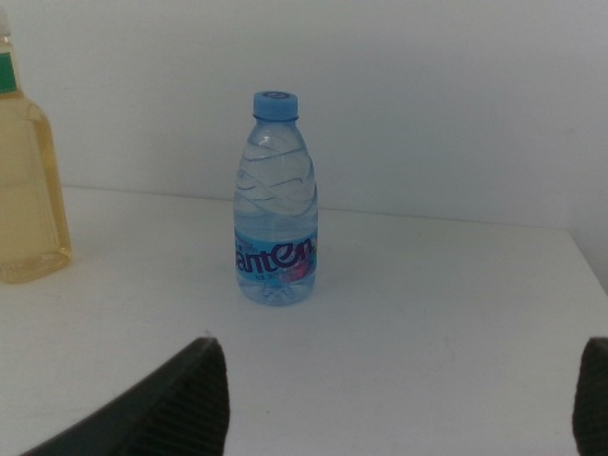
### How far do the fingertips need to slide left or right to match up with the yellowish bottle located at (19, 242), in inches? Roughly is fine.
Estimate: 11 inches left.

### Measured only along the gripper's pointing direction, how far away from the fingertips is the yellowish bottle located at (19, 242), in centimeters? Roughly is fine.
I'd say 31 centimeters.

